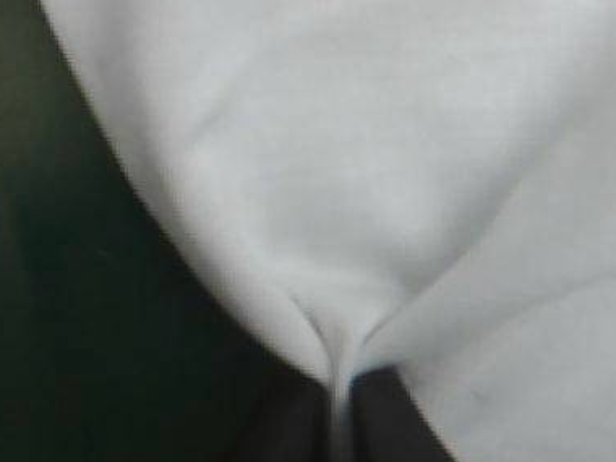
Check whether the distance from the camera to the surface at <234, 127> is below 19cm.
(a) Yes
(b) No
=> a
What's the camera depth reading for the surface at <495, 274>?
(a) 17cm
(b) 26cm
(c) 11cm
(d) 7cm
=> c
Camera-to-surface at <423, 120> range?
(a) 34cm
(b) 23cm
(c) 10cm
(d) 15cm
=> c
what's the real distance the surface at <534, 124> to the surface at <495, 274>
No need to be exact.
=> 2cm.
